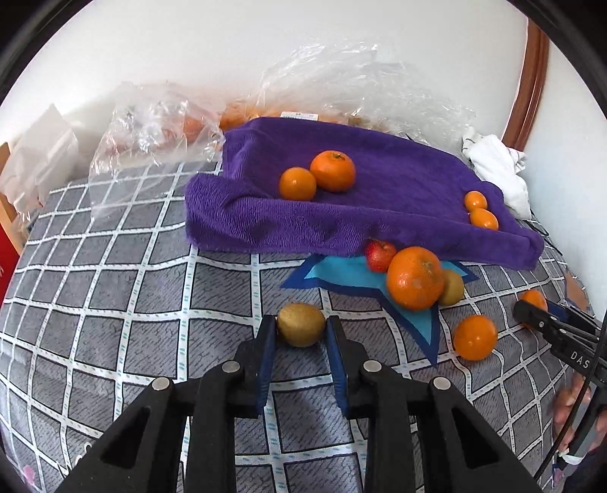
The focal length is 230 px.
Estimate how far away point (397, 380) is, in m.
0.067
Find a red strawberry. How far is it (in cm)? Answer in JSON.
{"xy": [378, 252], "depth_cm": 15.3}
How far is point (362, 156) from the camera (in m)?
0.290
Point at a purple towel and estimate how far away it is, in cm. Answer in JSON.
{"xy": [405, 199], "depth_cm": 23.0}
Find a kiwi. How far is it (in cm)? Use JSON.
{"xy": [300, 322], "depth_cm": 11.1}
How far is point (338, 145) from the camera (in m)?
0.286
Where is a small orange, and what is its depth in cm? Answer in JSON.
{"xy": [334, 170], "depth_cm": 19.2}
